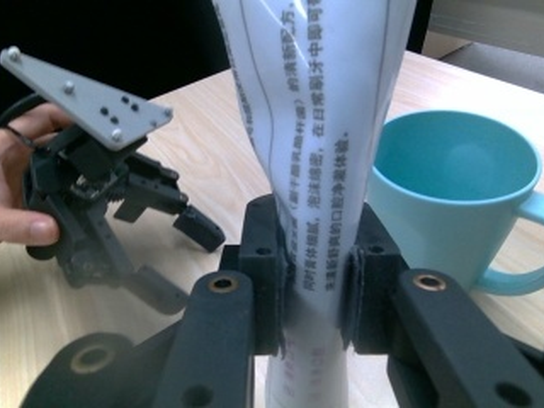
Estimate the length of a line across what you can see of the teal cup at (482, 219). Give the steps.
Physical span ≈ 12.3 cm
Edge pixels: (401, 116), (537, 290)
Span in the image = sqrt((537 - 401)^2 + (290 - 116)^2) = 221 px
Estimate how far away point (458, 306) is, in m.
0.063
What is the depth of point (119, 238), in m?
0.335
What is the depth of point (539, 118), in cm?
37.5
